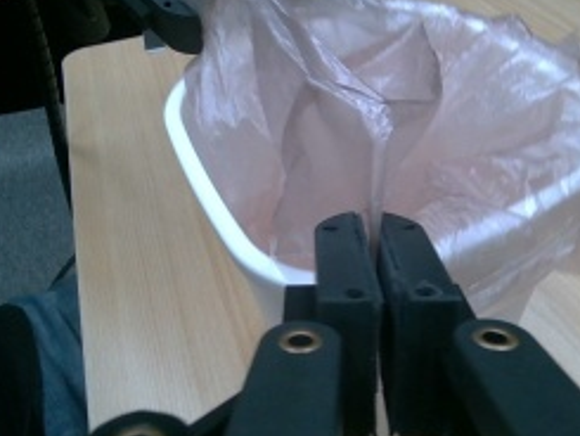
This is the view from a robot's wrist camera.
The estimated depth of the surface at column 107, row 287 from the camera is 33.1 centimeters.
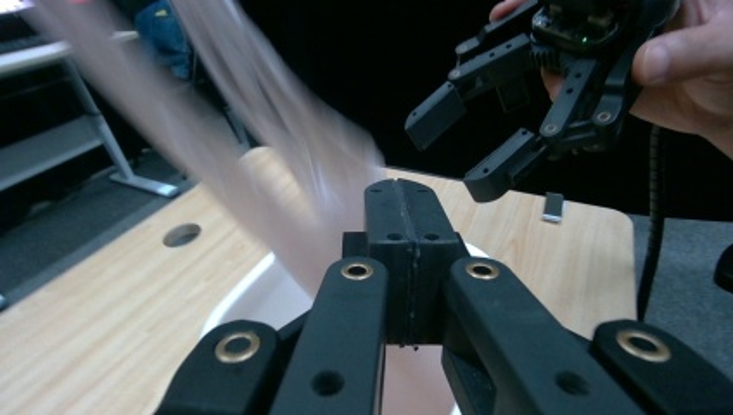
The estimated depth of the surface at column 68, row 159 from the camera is 191.1 centimeters.
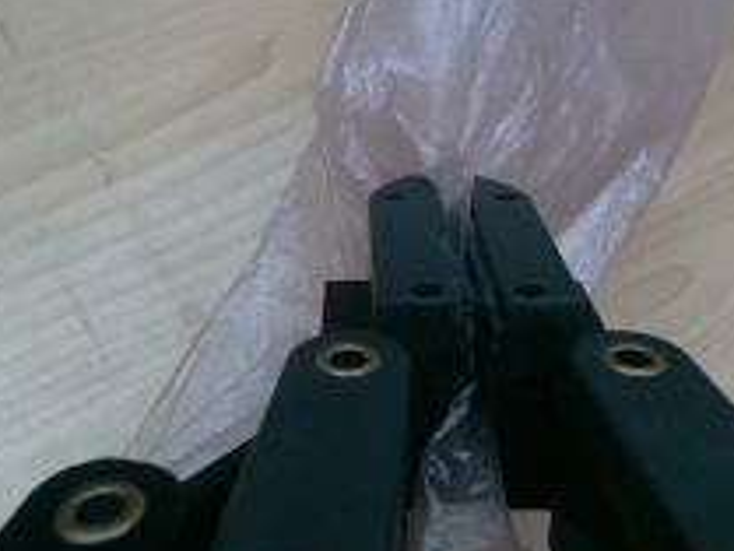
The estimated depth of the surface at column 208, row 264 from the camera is 19.1 centimeters.
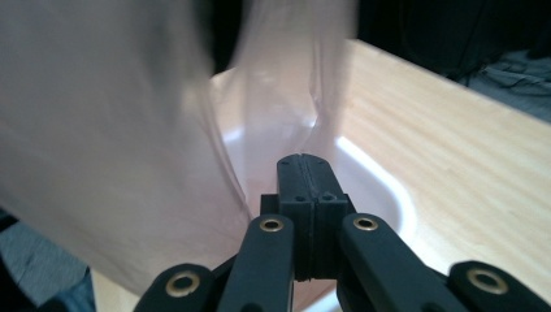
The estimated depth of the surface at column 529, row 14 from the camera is 159.2 centimeters.
